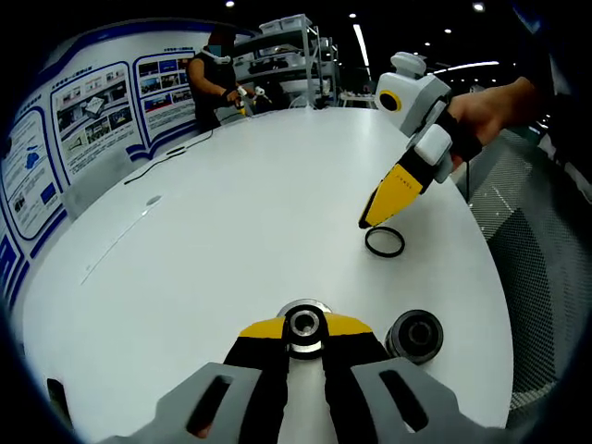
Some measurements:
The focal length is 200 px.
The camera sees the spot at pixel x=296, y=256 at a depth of 19.3cm.
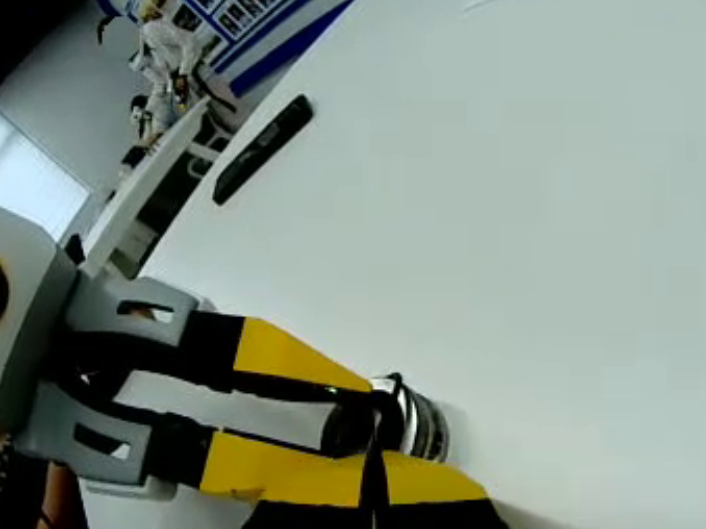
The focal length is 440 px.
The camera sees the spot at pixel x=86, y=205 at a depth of 355.4cm.
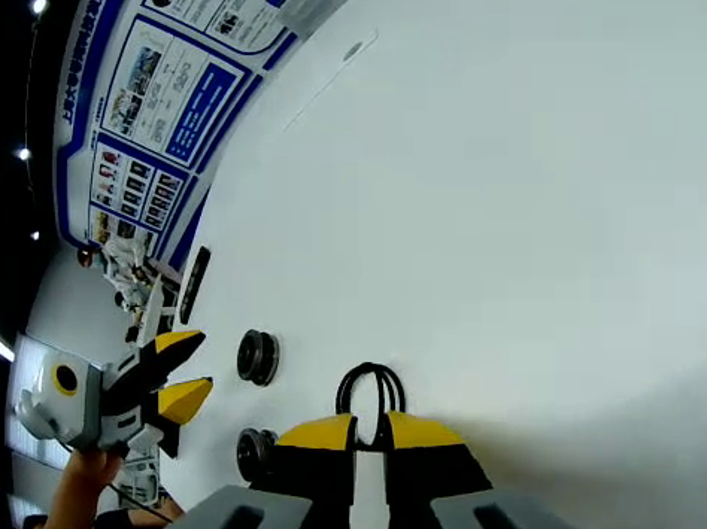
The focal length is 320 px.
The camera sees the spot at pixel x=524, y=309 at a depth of 10.5cm.
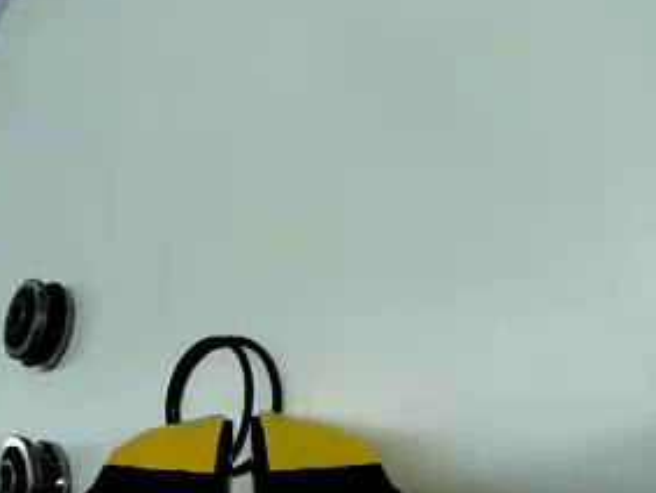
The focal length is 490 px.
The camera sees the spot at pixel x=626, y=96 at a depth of 10.4cm.
